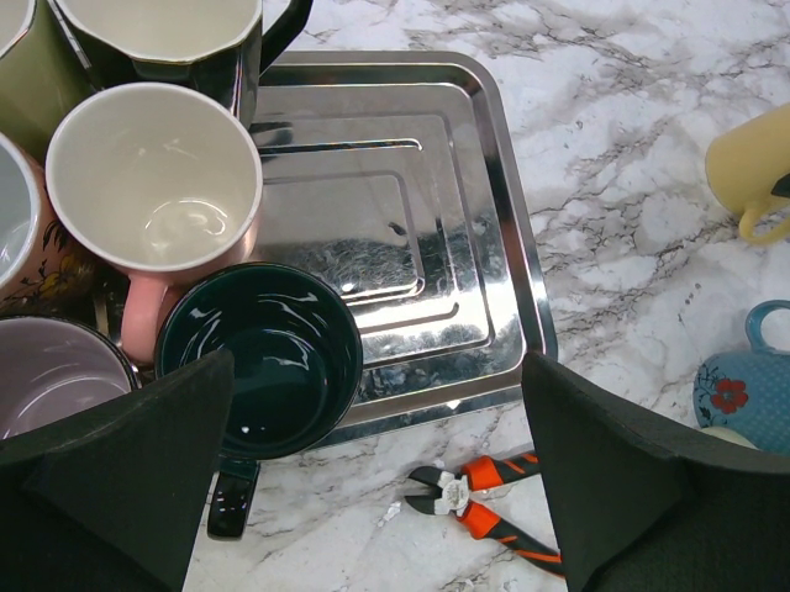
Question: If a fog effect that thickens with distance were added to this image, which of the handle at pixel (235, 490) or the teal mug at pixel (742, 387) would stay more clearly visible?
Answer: The handle.

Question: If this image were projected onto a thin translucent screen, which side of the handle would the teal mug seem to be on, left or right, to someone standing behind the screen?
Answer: Left.

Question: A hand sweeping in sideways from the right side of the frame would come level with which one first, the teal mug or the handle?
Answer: The teal mug.

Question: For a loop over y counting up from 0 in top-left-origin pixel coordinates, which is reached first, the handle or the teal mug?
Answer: The teal mug.

